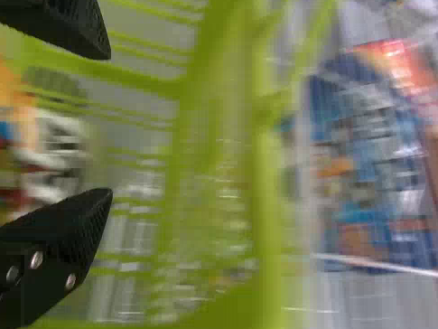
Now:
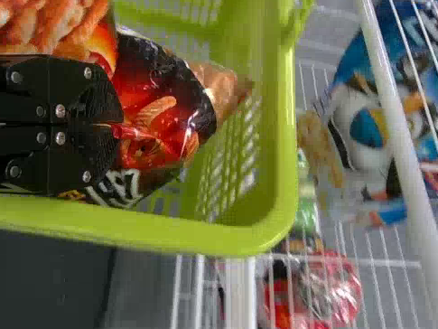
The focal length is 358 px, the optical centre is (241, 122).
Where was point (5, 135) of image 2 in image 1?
on the gripper
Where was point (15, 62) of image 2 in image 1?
on the gripper
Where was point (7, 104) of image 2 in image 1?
on the gripper
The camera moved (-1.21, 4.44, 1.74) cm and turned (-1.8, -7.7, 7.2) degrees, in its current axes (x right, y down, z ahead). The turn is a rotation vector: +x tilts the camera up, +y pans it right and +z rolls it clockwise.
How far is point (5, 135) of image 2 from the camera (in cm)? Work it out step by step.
In image 1: it moves with the camera, so can't triangulate
Estimated depth ≈ 10.3 cm
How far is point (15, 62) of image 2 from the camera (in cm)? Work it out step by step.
In image 1: it moves with the camera, so can't triangulate
Estimated depth ≈ 11.0 cm
